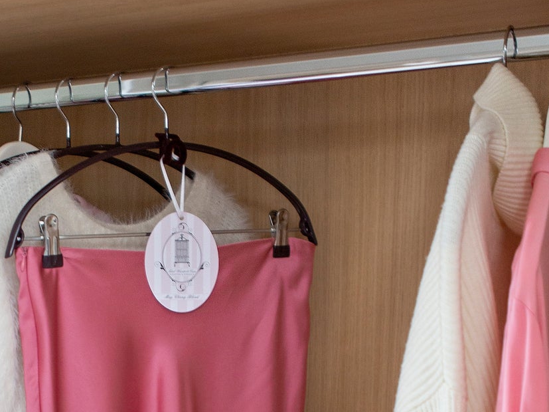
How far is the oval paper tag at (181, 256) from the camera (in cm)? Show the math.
Edges: (181, 211), (181, 312)
True span ≈ 10.1 cm
Apparent span = 312 - 211 = 101 px
Focal length ≈ 950 px
Depth = focal length · true span / apparent span = 950 · 10.1 / 101 = 95.0 cm
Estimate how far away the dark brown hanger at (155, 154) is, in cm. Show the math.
Edges: (10, 231), (310, 217)
True span ≈ 32.2 cm
Apparent span = √((310 - 10)² + (231 - 217)²) = 300 px
Depth = focal length · true span / apparent span = 950 · 32.2 / 300 = 102.0 cm
